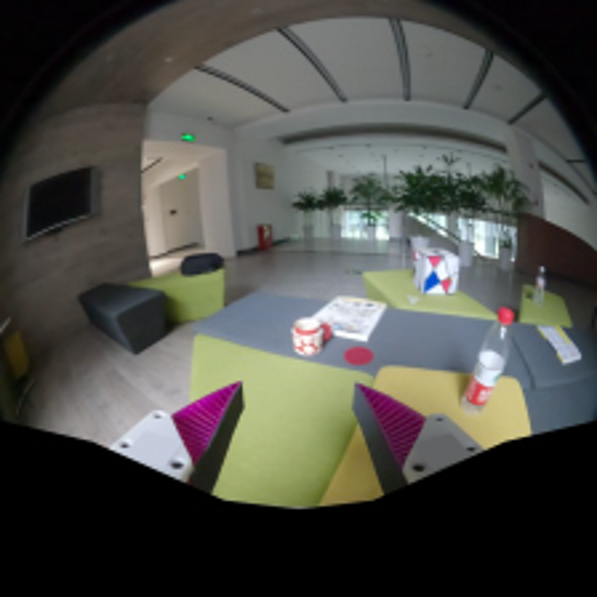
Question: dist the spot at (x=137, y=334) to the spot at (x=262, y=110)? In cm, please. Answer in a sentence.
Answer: The actual distance between the spot at (x=137, y=334) and the spot at (x=262, y=110) is close to 439.0 cm.

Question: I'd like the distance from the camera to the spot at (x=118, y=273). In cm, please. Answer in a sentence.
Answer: Relative to the camera, the spot at (x=118, y=273) sits at a depth of 257.8 cm.

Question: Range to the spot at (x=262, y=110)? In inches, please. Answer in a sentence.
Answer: The camera sees the spot at (x=262, y=110) at a depth of 132.7 in.

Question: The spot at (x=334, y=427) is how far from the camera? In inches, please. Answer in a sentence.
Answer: The estimated depth of the spot at (x=334, y=427) from the camera is 17.8 in.

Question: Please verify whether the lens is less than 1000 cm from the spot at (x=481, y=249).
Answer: yes

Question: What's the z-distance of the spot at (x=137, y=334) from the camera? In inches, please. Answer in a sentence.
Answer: The camera is separated from the spot at (x=137, y=334) by 57.1 in.

